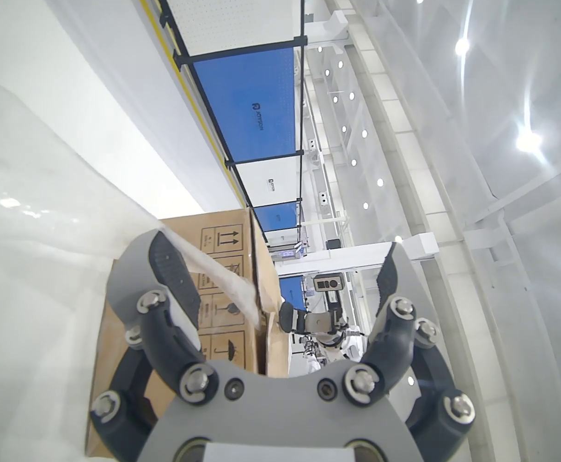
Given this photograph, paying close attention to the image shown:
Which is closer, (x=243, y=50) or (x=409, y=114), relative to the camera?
(x=243, y=50)

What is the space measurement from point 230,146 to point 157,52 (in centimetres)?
142.0

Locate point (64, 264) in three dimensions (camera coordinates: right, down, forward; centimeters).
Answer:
(-20.0, 3.1, 19.4)

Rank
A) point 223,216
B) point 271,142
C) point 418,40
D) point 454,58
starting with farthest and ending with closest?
point 418,40 → point 454,58 → point 271,142 → point 223,216

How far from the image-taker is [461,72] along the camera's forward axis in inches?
240.28

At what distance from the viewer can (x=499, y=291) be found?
5744mm

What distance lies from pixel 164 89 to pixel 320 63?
1218.8 centimetres

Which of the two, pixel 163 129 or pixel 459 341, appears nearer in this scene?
pixel 163 129

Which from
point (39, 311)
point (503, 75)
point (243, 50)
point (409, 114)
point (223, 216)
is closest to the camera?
point (39, 311)

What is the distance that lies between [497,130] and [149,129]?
8.02 m

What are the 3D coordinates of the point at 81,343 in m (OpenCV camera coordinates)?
(-0.190, 0.107, 0.196)

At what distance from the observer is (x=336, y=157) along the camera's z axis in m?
10.63

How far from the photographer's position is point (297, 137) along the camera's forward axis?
299.6 cm

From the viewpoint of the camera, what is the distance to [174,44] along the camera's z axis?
189.0cm

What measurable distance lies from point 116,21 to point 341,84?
12.23 metres

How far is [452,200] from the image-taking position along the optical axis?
7.49 metres

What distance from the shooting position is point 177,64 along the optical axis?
1.94 metres

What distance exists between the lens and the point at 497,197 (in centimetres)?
586.2

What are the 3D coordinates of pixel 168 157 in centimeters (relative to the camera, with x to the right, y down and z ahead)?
(-84.9, -56.0, 166.1)

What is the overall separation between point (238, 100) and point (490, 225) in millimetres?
7869

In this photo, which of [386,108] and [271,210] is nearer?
[271,210]

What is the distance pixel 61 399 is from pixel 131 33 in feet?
6.36

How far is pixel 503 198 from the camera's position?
221.07 inches
